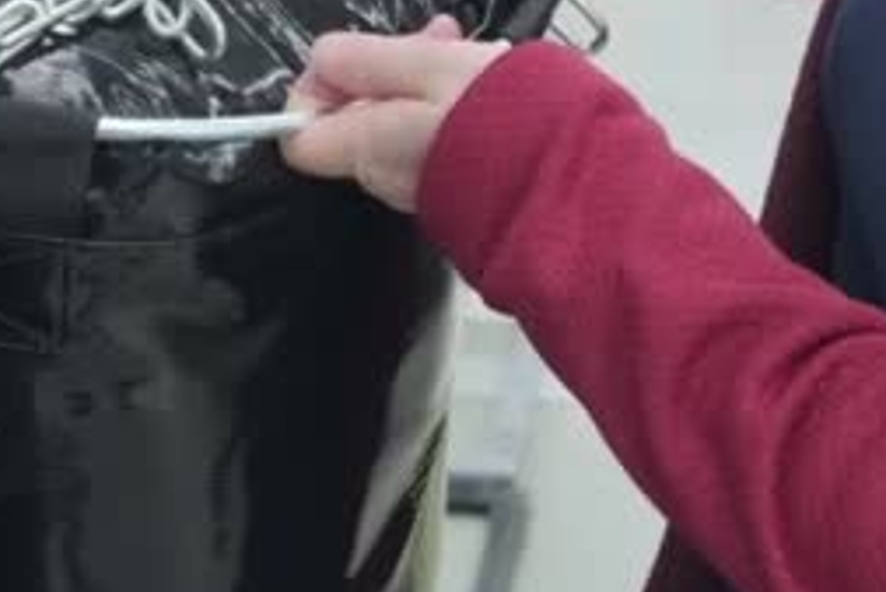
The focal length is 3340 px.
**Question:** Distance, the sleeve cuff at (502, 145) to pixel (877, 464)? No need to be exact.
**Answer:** 0.2 meters

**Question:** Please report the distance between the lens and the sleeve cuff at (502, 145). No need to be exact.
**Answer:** 1.5 meters

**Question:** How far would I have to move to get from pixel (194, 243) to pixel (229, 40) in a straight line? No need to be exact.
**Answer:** 0.1 meters

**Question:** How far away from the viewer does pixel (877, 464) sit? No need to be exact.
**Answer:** 1.4 meters

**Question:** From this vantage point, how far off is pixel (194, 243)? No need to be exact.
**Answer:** 1.6 meters

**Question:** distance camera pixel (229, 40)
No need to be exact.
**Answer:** 1.6 meters

